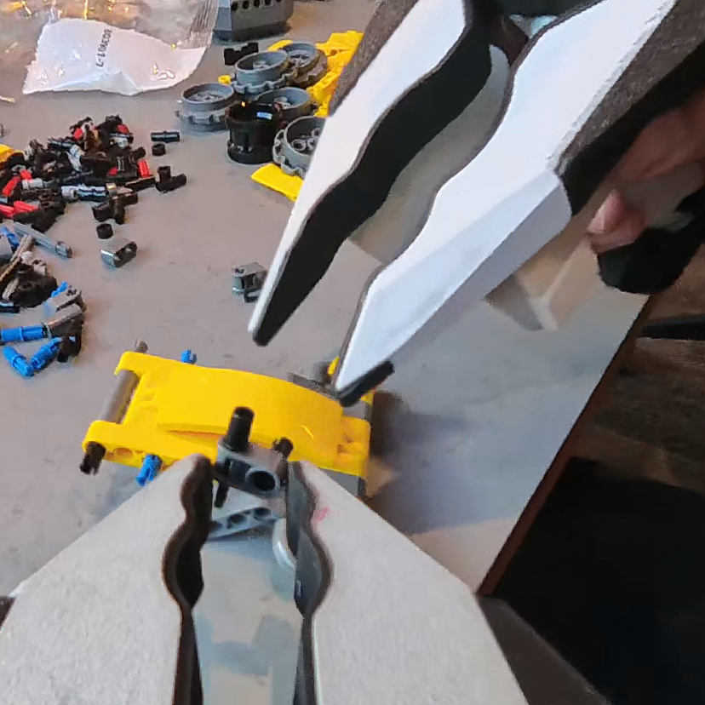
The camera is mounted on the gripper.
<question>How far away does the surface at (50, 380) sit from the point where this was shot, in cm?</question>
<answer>24.9 centimetres</answer>
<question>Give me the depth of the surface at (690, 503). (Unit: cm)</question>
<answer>34.2 centimetres</answer>
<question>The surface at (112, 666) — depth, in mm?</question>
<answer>73 millimetres</answer>
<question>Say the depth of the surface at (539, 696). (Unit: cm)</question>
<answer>7.6 centimetres</answer>
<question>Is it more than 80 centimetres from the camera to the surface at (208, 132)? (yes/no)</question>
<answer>no</answer>
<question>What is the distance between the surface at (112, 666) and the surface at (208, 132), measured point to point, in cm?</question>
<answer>39.1 centimetres</answer>
